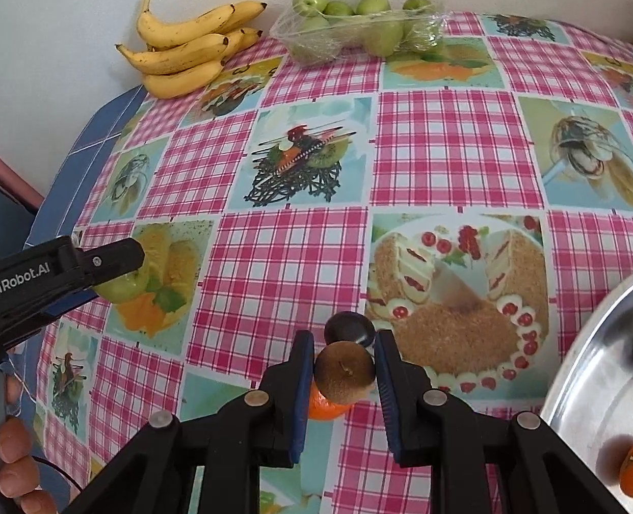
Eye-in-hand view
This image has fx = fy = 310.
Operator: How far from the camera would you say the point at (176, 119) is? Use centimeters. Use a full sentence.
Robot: Along the camera's viewing axis, the point at (176, 119) is 34.6 centimeters out.
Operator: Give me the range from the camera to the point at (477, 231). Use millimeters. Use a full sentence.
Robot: The point at (477, 231) appears at a camera distance of 174 millimeters.
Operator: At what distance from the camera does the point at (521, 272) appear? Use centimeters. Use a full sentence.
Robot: The point at (521, 272) appears at a camera distance of 15.5 centimeters.
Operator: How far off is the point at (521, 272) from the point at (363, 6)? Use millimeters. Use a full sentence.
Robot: In the real scene, the point at (363, 6) and the point at (521, 272) are separated by 334 millimeters, point to point.
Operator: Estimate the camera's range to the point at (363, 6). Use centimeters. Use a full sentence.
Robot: The point at (363, 6) lies at roughly 27.6 centimeters from the camera.
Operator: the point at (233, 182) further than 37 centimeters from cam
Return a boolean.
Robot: False
